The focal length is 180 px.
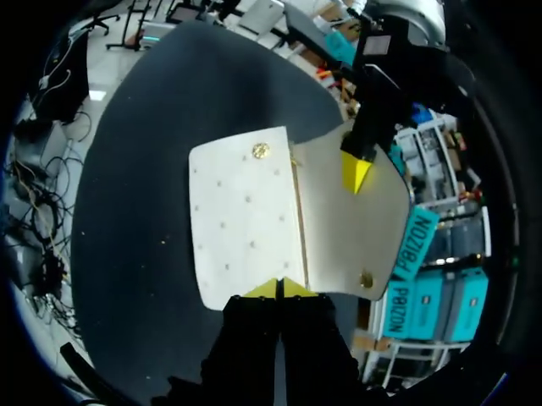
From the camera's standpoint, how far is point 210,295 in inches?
7.66

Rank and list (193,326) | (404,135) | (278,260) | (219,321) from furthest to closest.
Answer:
(404,135)
(219,321)
(193,326)
(278,260)

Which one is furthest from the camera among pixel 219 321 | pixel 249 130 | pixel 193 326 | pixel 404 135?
pixel 404 135

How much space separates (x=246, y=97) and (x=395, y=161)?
2.14 meters

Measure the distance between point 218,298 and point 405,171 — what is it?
2512 mm

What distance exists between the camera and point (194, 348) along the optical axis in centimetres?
18.6

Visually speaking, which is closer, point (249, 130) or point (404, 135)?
point (249, 130)

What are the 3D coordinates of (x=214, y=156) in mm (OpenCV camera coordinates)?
(-82, -67, 208)

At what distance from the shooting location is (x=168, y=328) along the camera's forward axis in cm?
17.2

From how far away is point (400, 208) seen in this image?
131 mm

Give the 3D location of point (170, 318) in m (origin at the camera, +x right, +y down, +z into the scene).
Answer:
(-0.151, 0.149, 0.179)

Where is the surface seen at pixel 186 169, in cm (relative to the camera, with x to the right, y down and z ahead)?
(-13.7, -6.0, 23.4)

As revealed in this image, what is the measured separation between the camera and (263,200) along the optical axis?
0.19 metres

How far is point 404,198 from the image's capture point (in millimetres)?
127

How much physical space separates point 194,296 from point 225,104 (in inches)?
13.24

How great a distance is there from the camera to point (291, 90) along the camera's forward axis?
0.44 metres

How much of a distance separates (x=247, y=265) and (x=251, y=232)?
0.04m

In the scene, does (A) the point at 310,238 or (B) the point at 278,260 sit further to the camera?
(A) the point at 310,238

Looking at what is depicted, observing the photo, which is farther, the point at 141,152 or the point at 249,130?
the point at 249,130

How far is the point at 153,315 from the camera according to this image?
0.17 metres

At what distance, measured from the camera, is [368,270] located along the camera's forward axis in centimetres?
15.9

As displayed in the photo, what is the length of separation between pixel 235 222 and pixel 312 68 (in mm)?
3099

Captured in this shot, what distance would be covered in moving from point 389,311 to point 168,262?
1037 millimetres
